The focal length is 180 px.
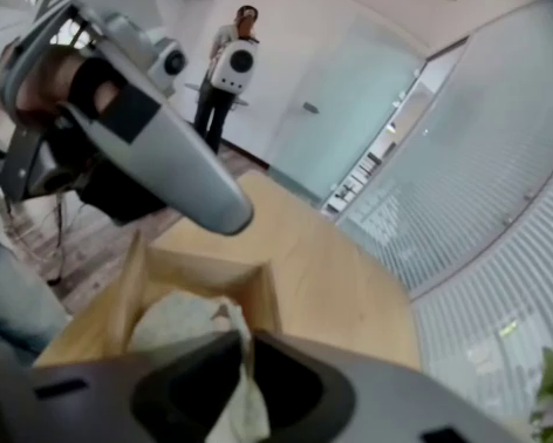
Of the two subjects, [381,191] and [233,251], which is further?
[381,191]

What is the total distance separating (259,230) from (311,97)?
2.20 m

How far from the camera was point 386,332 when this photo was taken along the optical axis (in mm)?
311

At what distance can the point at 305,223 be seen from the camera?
408 mm

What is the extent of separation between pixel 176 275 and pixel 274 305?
105 mm

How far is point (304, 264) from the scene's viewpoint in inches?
12.12

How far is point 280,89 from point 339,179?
1.32 m

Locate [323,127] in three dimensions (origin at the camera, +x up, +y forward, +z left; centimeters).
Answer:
(111.7, 202.4, -58.1)

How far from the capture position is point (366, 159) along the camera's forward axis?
2332 millimetres

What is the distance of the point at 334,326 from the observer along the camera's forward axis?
247 millimetres

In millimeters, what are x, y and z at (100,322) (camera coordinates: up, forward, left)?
(-88, 93, 155)

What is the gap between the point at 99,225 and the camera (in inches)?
32.65

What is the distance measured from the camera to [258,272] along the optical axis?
169 millimetres

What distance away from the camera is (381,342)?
0.28 m

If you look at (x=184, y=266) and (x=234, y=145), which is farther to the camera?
(x=234, y=145)

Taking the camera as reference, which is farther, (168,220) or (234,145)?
(234,145)

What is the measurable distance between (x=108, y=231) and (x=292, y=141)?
85.05 inches

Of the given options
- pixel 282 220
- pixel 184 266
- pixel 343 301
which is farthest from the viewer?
pixel 282 220

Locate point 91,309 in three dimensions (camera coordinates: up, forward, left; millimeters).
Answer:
(-78, 95, 168)

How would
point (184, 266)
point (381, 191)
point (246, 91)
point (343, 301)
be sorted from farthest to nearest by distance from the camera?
point (246, 91)
point (381, 191)
point (343, 301)
point (184, 266)

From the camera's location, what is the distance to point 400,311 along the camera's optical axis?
0.40 meters

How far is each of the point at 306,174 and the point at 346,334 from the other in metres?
2.28

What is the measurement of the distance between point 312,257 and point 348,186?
101.73 inches
